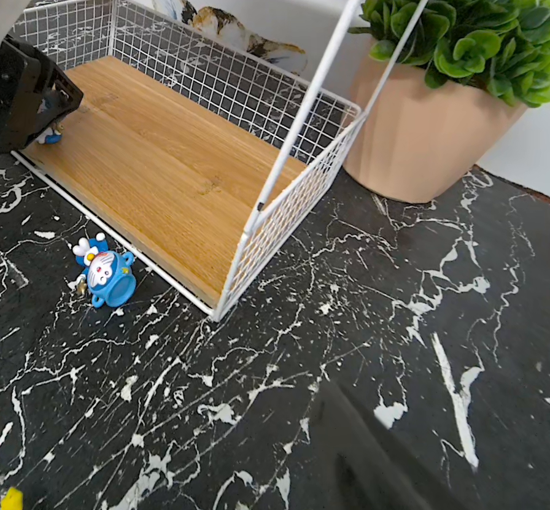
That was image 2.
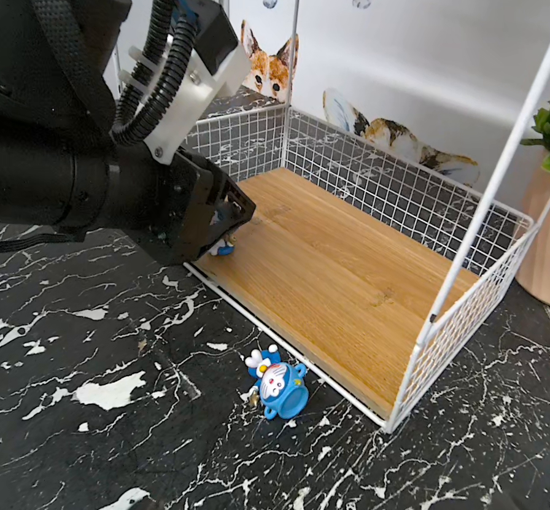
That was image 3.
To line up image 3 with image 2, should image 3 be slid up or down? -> up
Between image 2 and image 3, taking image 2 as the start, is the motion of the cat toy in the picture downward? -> yes
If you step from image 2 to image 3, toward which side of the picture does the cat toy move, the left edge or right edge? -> right edge
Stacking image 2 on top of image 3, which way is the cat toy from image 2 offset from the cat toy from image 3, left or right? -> left
